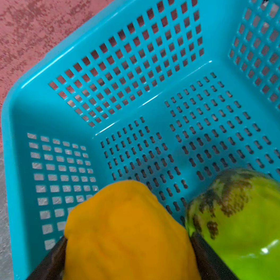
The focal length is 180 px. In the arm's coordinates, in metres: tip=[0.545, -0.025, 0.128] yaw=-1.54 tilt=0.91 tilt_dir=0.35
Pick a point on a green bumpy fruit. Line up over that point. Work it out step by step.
Green bumpy fruit: pixel (254, 229)
Where the gripper would land: (166, 230)
Error right in the image ≈ 0.066 m
Error up in the image ≈ 0.005 m
Image right, in the arm's axes = (cos(yaw), sin(yaw)) = (cos(-1.54), sin(-1.54)) = (0.031, -1.000)
Image up, in the arm's axes = (-sin(yaw), cos(yaw)) = (1.000, 0.031)
Move = error right × image right + error up × image up = 0.066 × (0.031, -1.000) + 0.005 × (1.000, 0.031) = (0.007, -0.066) m
Goal = tip + move = (0.545, -0.025) + (0.007, -0.066) = (0.552, -0.091) m
Distance to move = √(0.007² + (-0.066)²) = 0.066 m
Lined up before the move (within 0.02 m)? 0.066 ≥ 0.02, so no
